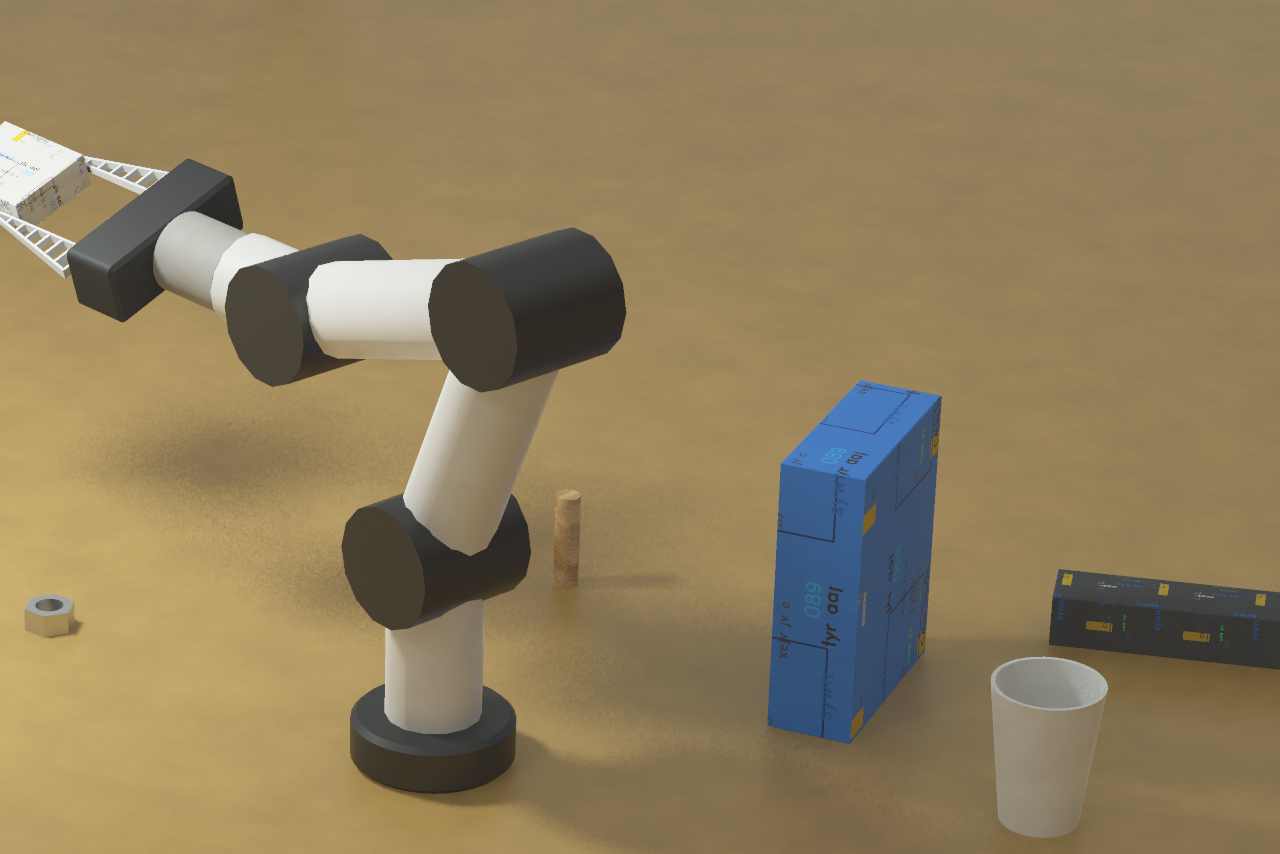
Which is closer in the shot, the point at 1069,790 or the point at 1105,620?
the point at 1069,790

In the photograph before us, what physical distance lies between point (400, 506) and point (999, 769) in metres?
0.438

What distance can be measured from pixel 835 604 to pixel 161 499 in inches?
24.49

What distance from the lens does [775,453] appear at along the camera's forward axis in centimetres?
361.4

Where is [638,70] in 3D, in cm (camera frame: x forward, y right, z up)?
(442.3, -0.1, 34.5)

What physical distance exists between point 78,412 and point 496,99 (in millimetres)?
818

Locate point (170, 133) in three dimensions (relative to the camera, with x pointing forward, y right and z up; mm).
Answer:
(4222, -434, 271)

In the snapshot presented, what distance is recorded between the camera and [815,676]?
3.162 m

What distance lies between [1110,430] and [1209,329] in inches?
9.50

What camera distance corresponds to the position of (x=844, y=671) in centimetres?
315.1

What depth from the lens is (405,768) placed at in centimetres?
307.7

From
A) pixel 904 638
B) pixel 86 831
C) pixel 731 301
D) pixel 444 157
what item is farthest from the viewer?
pixel 444 157

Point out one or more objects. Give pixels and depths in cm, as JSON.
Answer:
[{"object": "box", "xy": [853, 560], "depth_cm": 311.6}]

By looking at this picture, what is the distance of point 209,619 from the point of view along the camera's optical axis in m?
3.314

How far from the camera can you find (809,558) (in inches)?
123.18

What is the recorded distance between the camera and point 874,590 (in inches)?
124.30

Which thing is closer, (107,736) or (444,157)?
(107,736)

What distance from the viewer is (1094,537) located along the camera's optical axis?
11.458 feet
